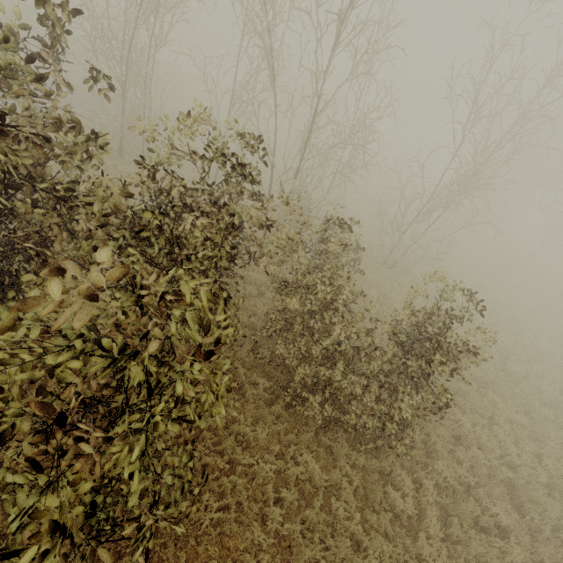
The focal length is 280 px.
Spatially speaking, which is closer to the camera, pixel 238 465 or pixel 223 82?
pixel 238 465

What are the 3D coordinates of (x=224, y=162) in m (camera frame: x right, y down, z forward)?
(-0.86, -1.81, 4.28)

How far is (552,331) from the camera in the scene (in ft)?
58.7

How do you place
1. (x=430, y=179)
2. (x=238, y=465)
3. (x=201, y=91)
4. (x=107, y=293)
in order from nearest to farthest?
(x=107, y=293), (x=238, y=465), (x=201, y=91), (x=430, y=179)

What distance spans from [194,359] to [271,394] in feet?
22.3

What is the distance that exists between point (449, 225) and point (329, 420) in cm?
1375

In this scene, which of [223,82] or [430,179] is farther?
[223,82]

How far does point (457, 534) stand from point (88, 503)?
8.63 m

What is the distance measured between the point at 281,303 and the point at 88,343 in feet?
17.7

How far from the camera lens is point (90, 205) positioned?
3.84 m

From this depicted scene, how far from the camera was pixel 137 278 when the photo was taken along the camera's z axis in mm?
3342

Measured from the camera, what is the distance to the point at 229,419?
726 cm

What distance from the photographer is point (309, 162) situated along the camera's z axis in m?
28.1

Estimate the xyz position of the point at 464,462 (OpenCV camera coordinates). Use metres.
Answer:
(5.53, 5.45, 8.48)

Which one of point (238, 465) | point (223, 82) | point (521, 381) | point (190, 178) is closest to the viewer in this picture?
point (238, 465)

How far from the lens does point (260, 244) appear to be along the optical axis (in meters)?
6.13

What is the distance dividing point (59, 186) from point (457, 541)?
11.0 metres

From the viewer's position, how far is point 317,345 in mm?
6789

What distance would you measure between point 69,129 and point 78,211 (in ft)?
3.85

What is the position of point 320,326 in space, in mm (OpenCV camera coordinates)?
(928, 1074, 6672)

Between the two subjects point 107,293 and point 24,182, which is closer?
point 107,293

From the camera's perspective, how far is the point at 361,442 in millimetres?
6898
